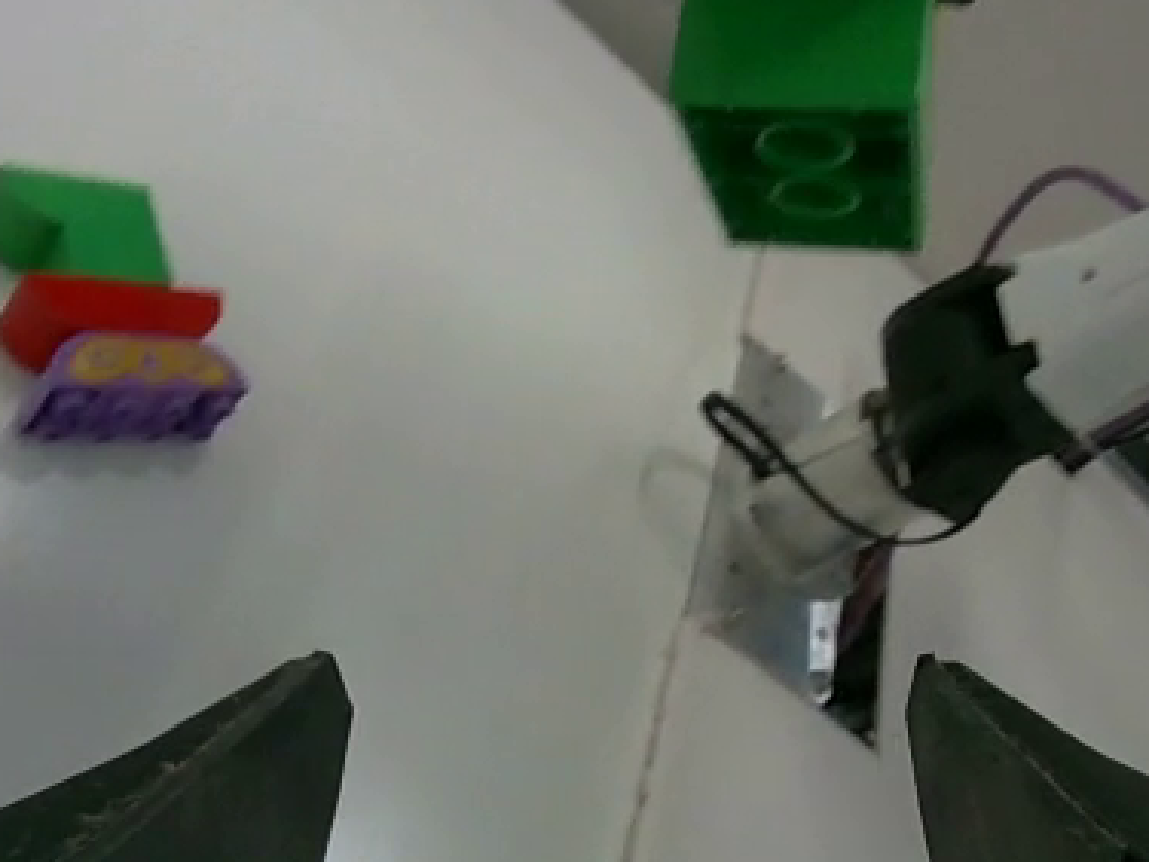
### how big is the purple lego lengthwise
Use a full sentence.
The longest measurement of the purple lego is around 62 mm.

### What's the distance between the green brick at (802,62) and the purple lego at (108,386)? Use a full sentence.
The purple lego at (108,386) lies at a distance from the green brick at (802,62) of about 282 mm.

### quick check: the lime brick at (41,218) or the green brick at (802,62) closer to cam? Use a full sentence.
Of the lime brick at (41,218) and the green brick at (802,62), the lower depth value goes to the green brick.

